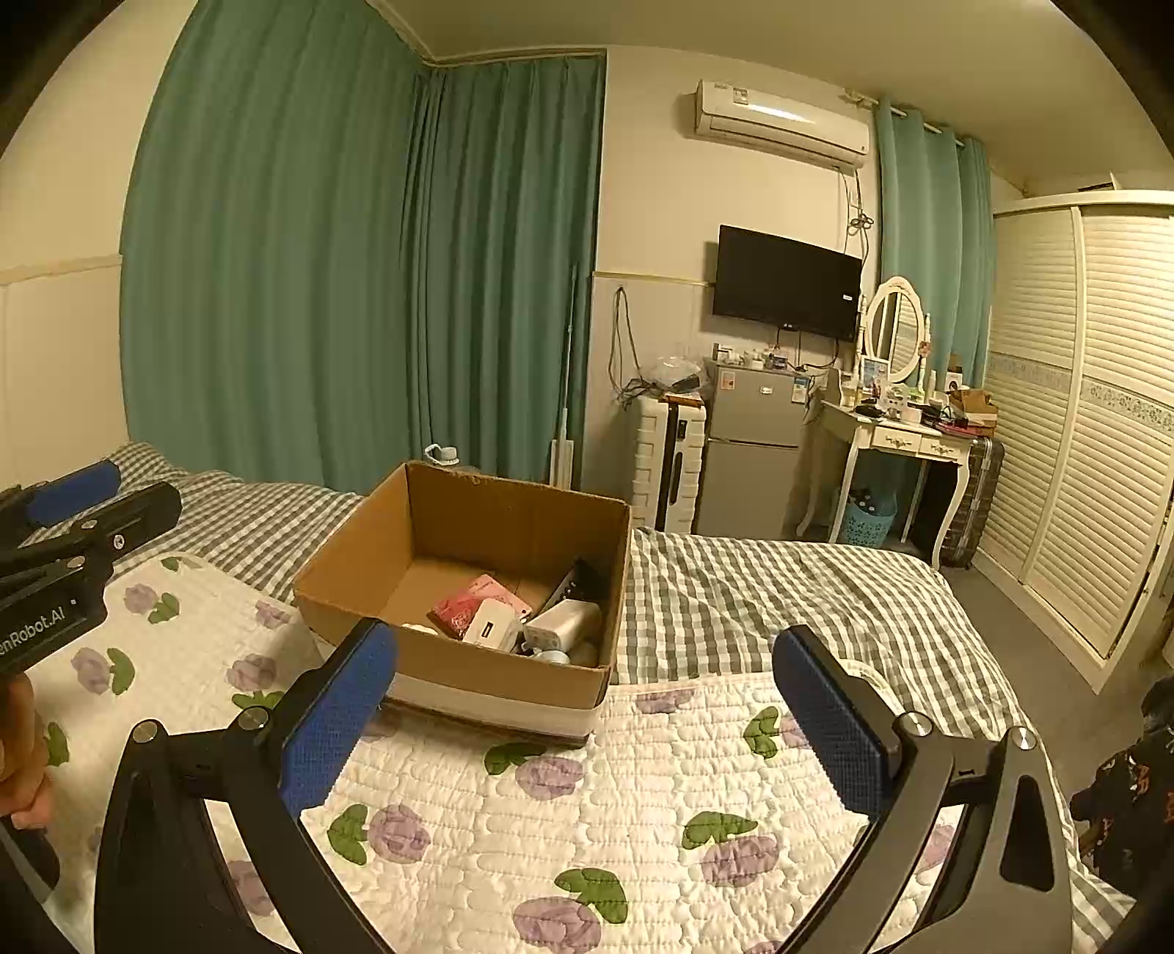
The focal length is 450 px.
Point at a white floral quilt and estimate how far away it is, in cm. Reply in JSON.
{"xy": [587, 845], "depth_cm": 21.7}
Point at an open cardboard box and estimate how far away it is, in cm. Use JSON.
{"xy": [470, 671], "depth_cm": 25.4}
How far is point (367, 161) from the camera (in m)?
1.325
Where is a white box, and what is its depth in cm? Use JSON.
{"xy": [563, 621], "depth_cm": 33.4}
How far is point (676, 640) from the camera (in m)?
0.387
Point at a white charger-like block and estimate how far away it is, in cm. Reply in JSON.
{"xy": [490, 624], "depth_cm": 32.1}
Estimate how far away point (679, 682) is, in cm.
34.3
